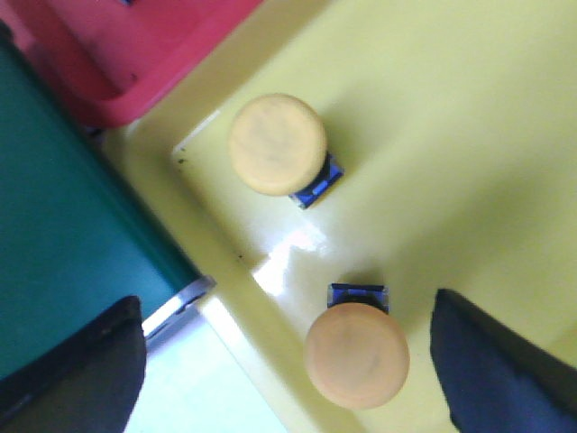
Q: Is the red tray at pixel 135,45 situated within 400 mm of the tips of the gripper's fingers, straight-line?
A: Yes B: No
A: A: Yes
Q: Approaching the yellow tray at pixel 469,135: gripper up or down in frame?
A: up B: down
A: A: up
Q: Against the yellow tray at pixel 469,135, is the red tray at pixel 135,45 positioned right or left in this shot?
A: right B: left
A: B: left
